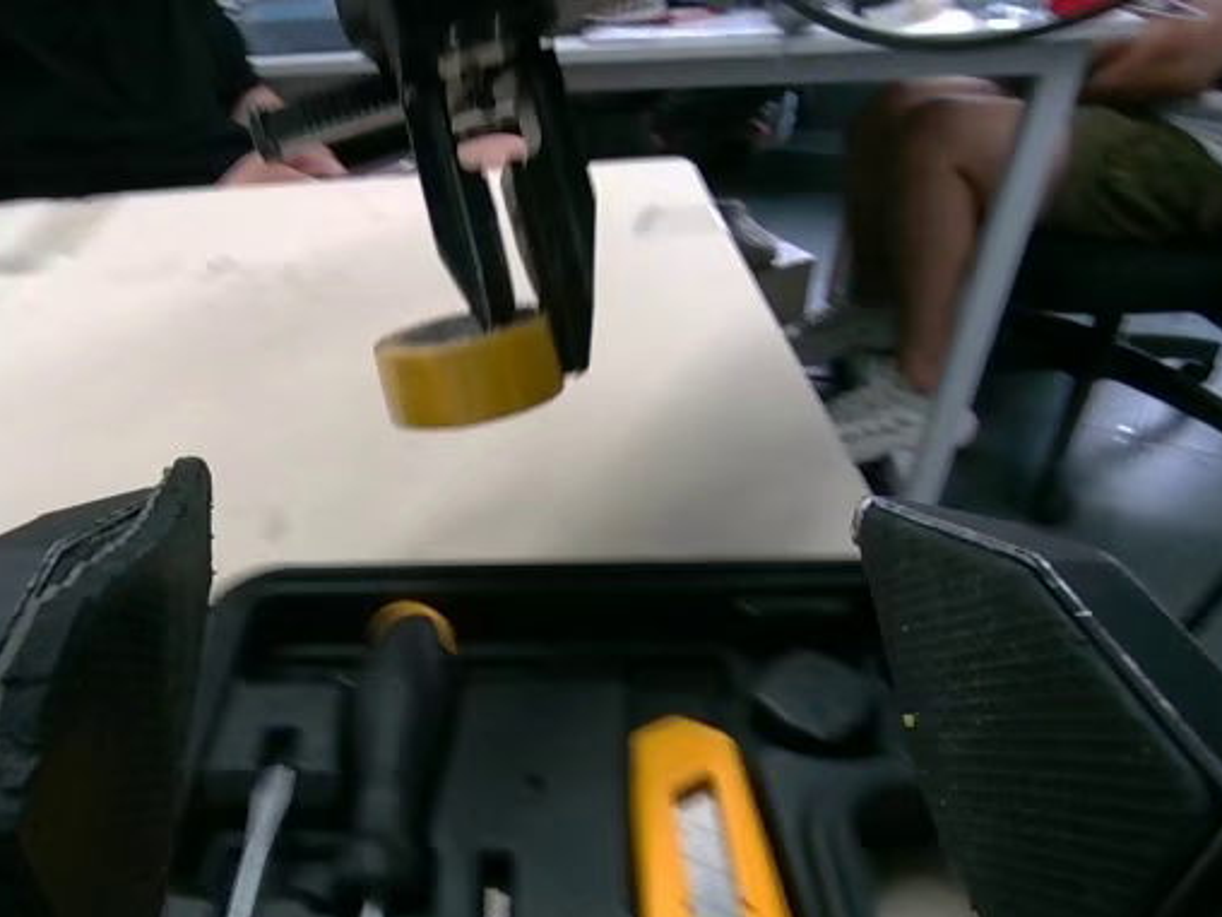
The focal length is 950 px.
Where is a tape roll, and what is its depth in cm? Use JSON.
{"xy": [453, 371], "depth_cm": 24.3}
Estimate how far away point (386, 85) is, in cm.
23.5
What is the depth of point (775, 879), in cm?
19.3
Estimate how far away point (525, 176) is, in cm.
23.3
